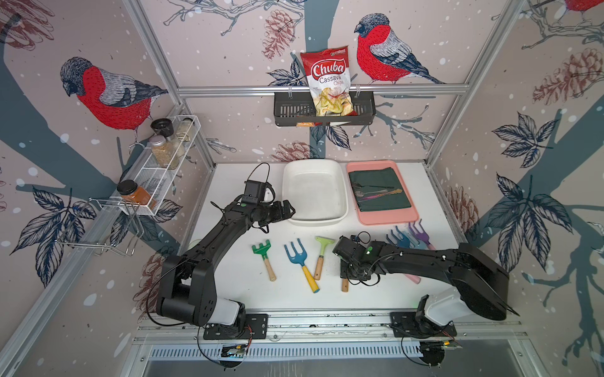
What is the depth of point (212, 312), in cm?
46.7
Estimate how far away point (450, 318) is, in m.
0.576
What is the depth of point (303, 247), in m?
0.926
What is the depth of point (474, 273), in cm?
49.0
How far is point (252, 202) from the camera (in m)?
0.682
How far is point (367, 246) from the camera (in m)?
0.647
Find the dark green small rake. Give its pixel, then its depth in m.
(262, 250), 0.920 m
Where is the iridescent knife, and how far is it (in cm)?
(398, 190), 110.0 cm
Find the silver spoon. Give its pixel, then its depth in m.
(359, 193), 1.069 m
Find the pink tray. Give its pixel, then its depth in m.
(395, 215), 1.014 m
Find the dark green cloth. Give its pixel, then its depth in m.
(387, 177), 1.153 m
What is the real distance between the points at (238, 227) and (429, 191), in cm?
93.9
